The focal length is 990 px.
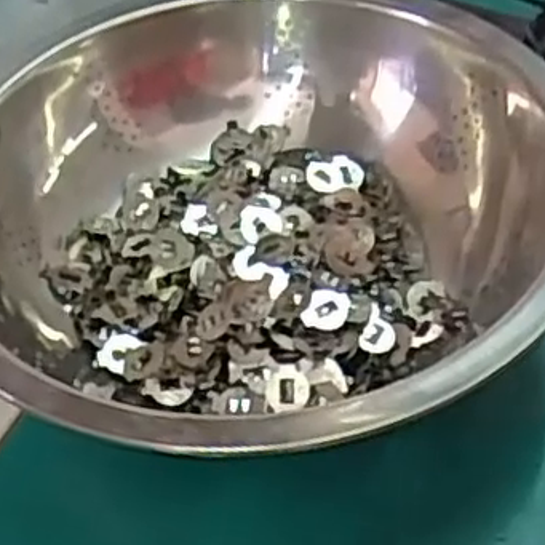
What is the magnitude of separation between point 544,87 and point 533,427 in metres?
0.138

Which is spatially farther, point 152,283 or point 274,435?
point 152,283

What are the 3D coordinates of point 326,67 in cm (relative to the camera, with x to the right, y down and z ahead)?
(2.5, -9.3, 44.2)

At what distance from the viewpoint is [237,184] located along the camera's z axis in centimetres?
45.1

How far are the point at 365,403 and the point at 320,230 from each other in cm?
13.3

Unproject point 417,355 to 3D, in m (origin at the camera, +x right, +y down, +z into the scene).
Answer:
(0.058, 0.033, 0.395)

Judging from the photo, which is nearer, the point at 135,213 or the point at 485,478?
the point at 485,478

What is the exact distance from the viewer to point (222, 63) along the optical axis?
1.488 feet

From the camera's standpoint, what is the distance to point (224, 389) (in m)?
0.386

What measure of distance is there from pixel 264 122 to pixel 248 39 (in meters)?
0.047

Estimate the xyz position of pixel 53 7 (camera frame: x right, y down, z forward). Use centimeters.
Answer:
(-14.4, -17.5, 63.9)

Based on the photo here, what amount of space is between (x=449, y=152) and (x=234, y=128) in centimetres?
10.9

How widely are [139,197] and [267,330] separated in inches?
4.05

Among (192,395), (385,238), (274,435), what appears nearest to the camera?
(274,435)

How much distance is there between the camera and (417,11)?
449 millimetres

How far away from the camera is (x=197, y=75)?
44.3 centimetres

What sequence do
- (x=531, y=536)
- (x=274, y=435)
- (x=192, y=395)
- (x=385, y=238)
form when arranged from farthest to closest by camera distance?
1. (x=385, y=238)
2. (x=192, y=395)
3. (x=531, y=536)
4. (x=274, y=435)

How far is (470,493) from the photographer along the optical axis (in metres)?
0.364

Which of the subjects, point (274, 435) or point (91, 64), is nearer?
point (274, 435)

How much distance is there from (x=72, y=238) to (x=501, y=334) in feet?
0.717

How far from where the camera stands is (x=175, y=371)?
0.393 metres

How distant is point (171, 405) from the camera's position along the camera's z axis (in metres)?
0.391

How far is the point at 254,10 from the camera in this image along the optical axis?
470 millimetres
